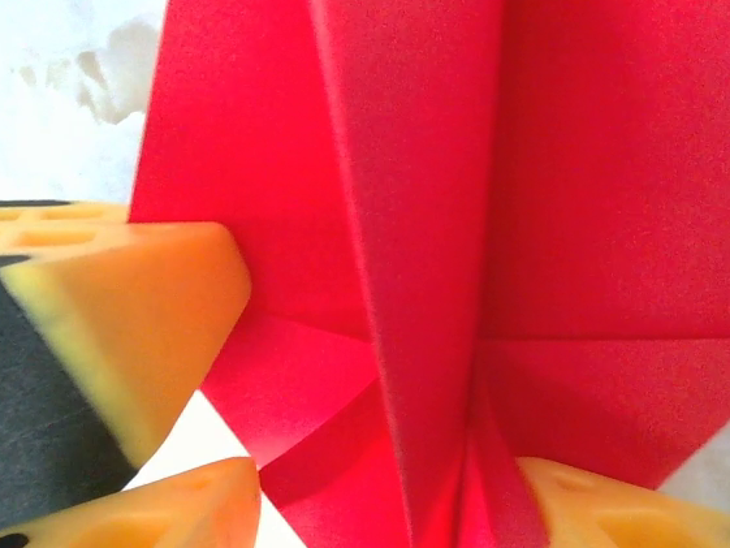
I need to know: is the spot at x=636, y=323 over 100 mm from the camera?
No

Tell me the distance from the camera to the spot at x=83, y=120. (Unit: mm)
Approx. 160 mm

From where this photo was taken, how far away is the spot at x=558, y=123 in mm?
Approx. 81 mm

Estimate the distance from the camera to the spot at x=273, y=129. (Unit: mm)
Approx. 87 mm

